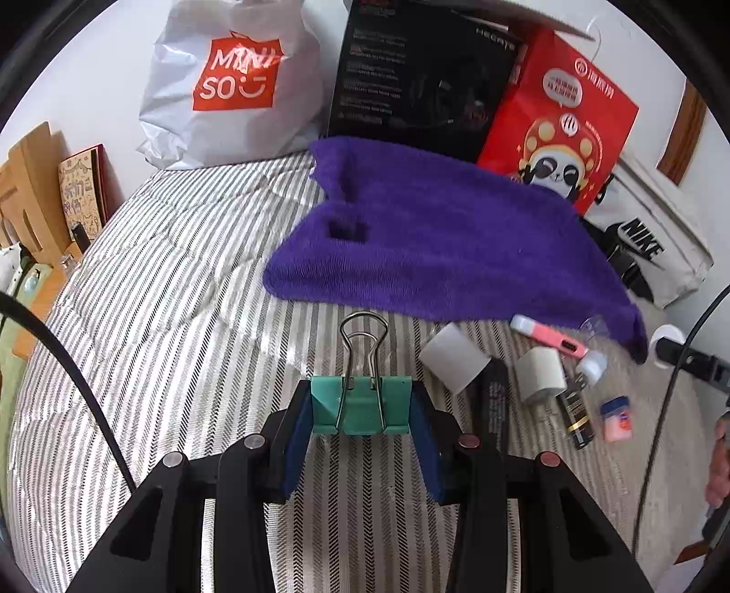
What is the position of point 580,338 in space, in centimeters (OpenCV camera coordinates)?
(20.4, 2.1, 20.0)

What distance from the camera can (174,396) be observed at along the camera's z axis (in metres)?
0.122

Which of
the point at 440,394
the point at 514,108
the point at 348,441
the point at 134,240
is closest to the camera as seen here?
the point at 348,441

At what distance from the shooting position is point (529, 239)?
0.274 meters

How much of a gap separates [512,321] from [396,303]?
0.090 meters

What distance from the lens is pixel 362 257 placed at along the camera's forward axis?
6.14 inches

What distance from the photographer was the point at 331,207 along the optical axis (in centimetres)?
17.6

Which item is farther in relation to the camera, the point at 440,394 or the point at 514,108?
the point at 514,108

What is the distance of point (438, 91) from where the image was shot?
250mm

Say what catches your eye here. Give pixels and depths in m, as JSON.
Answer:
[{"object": "grey roll", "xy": [452, 358], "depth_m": 0.141}, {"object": "pink pen-shaped thermometer", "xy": [550, 338], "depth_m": 0.176}, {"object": "towel", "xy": [438, 247], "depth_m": 0.224}, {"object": "teal metal binder clip", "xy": [361, 406], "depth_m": 0.109}]

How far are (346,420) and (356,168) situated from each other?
0.256 meters

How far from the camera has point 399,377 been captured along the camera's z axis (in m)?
0.111

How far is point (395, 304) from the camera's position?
0.574 feet

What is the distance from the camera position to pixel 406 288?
16.7 cm

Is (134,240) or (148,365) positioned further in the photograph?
(134,240)

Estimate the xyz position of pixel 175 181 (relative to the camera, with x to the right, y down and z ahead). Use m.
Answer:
(-0.213, -0.156, 0.245)

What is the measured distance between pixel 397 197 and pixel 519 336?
0.574ft
